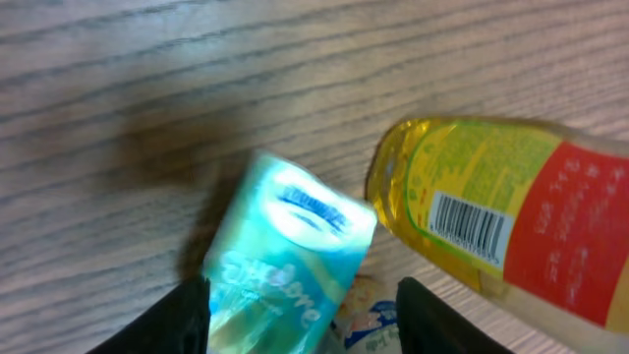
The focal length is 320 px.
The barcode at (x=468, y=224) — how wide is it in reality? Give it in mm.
about 15 millimetres
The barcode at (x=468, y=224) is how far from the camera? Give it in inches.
about 4.1 inches
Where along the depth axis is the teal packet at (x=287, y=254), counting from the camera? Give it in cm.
about 11.7 centimetres
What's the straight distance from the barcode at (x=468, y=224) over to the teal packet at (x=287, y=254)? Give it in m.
about 0.063 metres
